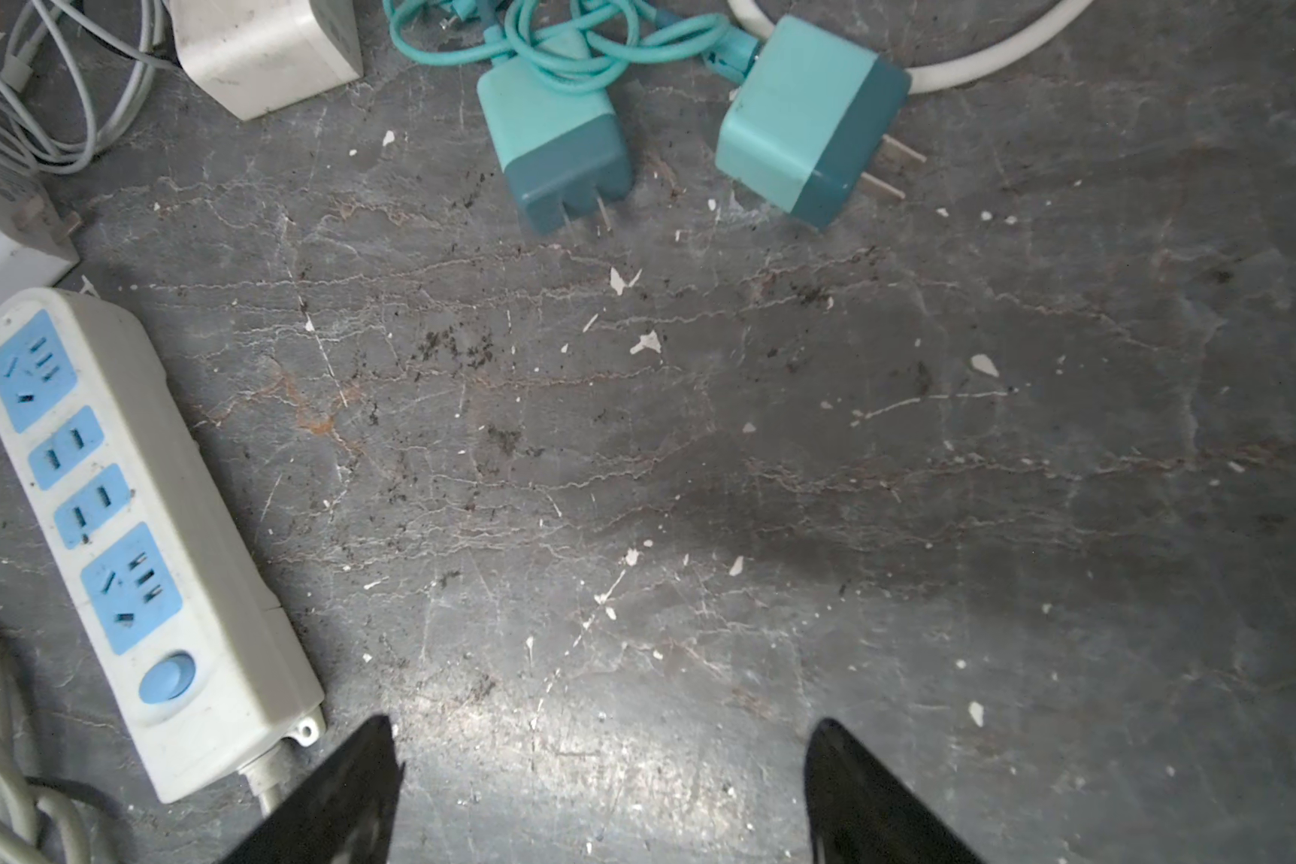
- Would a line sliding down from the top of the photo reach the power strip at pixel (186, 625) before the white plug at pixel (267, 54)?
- no
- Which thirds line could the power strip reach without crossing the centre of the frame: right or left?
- left
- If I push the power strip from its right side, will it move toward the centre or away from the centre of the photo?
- away from the centre
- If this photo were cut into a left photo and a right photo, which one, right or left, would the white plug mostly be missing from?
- right
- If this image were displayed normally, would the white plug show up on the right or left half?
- left
